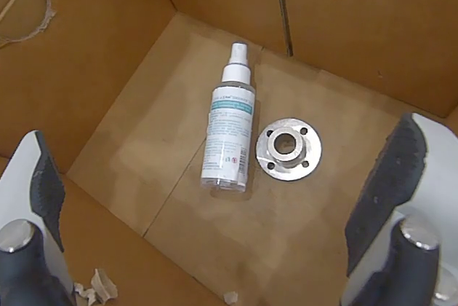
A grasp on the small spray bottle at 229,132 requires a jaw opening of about 0.039 metres.
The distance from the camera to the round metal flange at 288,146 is 0.313 metres.
